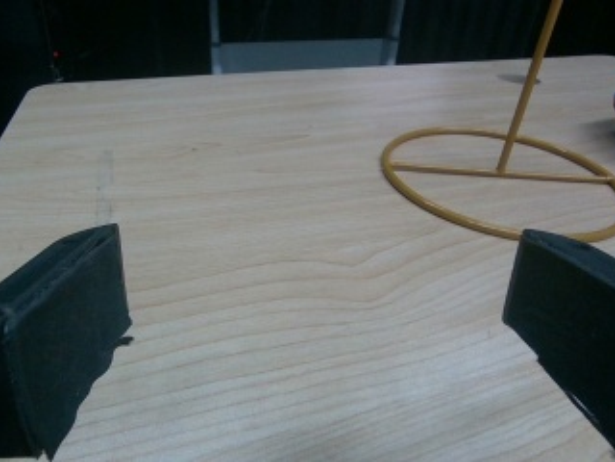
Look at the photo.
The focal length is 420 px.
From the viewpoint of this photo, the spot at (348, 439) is fourteen centimetres away.
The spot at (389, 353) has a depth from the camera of seventeen centimetres.
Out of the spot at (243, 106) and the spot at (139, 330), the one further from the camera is the spot at (243, 106).
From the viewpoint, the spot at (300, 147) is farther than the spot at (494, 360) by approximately sixteen centimetres.
